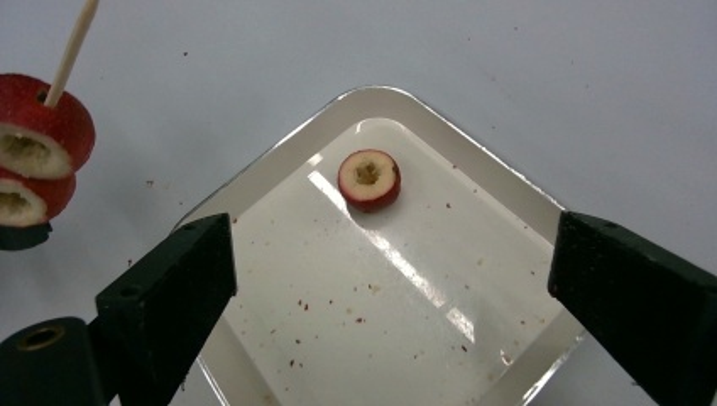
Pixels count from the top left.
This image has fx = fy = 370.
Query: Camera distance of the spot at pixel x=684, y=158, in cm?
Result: 17.0
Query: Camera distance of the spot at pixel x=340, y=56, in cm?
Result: 23.0
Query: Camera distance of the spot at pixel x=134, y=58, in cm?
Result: 26.0
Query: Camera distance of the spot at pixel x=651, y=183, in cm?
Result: 16.7
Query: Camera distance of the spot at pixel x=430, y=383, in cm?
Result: 14.4
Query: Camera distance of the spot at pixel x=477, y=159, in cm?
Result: 17.0
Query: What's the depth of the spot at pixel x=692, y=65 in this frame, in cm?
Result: 19.0
